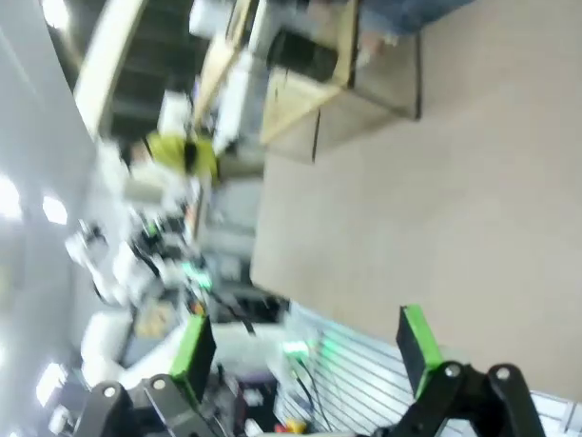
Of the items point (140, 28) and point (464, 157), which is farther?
point (140, 28)

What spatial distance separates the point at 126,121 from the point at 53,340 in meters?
3.864

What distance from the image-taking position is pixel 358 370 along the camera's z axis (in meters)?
0.806

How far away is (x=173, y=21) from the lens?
4745 mm

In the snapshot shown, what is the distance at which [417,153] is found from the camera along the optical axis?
0.567 metres

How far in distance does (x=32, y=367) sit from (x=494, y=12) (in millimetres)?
4525

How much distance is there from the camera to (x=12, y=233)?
2.401m

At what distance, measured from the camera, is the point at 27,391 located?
2.549m

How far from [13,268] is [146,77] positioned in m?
4.071

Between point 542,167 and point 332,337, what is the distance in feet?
2.449

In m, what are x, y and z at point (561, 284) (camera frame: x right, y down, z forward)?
(0.308, 0.073, 0.301)

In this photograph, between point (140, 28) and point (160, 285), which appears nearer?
point (160, 285)

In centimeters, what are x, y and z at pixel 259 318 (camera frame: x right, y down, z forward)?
(-23.9, 74.7, 249.5)

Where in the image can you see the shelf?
(300, 81)

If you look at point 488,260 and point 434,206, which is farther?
point 434,206

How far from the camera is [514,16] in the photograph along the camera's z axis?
382 mm

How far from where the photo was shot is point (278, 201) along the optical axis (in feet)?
3.614

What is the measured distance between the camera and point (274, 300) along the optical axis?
2.519m
